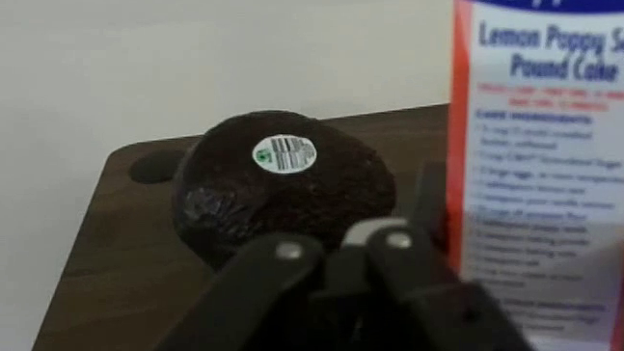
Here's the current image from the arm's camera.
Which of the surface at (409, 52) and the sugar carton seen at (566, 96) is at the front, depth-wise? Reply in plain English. It looks like the sugar carton seen at (566, 96) is nearer.
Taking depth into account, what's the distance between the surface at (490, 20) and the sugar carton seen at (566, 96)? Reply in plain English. Around 1.9 centimetres.
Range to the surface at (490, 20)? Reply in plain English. It's 11.2 centimetres away.
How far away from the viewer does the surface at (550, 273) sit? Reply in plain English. Estimated at 13.7 centimetres.
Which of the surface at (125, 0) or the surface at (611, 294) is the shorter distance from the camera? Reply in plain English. The surface at (611, 294) is nearer.
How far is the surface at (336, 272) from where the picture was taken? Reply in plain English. The depth is 12.5 centimetres.
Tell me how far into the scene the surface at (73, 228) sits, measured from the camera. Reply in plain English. Looks like 57.7 centimetres.
